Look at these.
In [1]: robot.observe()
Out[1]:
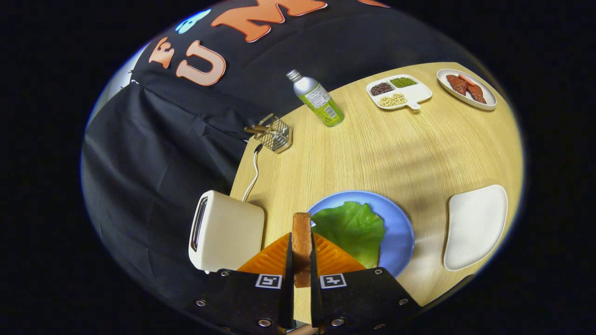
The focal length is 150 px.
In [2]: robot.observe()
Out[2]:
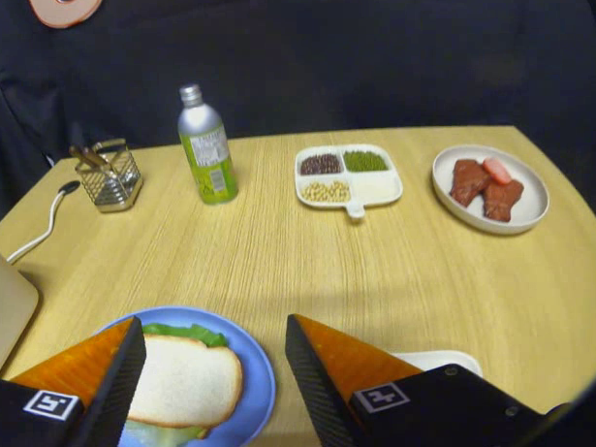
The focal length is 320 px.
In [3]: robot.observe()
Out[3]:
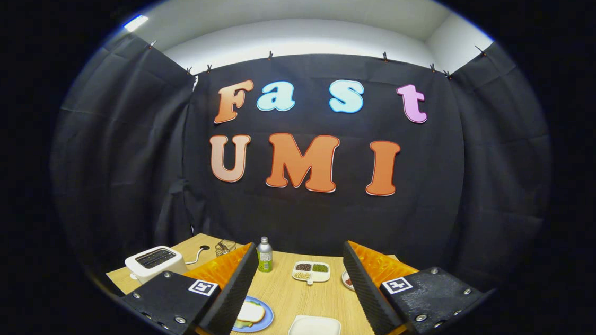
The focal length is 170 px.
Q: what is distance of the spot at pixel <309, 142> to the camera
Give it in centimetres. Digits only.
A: 90.2
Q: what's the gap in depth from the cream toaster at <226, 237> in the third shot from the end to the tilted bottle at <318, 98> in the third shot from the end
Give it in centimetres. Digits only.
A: 4.2
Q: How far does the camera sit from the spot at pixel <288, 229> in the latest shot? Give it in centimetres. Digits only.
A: 89.2
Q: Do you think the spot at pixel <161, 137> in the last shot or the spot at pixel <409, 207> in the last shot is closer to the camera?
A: spot at pixel <409, 207> in the last shot
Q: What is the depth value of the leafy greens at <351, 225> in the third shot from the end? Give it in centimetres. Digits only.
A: 20.8
